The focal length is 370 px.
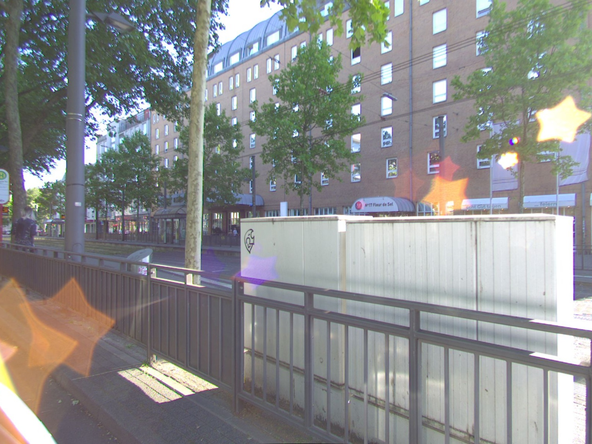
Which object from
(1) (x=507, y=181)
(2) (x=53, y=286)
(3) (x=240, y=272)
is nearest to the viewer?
(2) (x=53, y=286)

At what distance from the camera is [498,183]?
2175 cm

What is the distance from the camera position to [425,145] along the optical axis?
29.8 meters

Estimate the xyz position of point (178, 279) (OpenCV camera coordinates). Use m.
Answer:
(-3.25, 1.54, 10.35)

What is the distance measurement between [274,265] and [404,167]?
18665mm

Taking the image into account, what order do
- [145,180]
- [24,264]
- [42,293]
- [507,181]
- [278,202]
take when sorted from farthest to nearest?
[278,202], [145,180], [507,181], [24,264], [42,293]

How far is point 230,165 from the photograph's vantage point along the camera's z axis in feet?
103

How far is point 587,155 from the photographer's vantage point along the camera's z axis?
1848 cm

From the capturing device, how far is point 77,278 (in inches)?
209

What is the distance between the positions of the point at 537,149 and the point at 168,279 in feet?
37.7

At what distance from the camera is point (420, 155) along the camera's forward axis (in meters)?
30.1

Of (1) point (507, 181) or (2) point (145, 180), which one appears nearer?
(1) point (507, 181)

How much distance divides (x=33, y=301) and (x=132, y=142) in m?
35.5

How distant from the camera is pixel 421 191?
30049mm

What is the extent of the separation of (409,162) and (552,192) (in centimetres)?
1066

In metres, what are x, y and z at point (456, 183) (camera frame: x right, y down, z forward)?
(12.33, -2.86, 28.02)

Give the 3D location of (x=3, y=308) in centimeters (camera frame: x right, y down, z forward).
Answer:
(-506, 145, 654)

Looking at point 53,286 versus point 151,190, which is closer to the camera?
point 53,286

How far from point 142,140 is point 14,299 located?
36.2m

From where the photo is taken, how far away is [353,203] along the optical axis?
114 feet

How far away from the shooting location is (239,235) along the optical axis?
3.03 m

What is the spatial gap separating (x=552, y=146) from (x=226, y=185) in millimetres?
25513
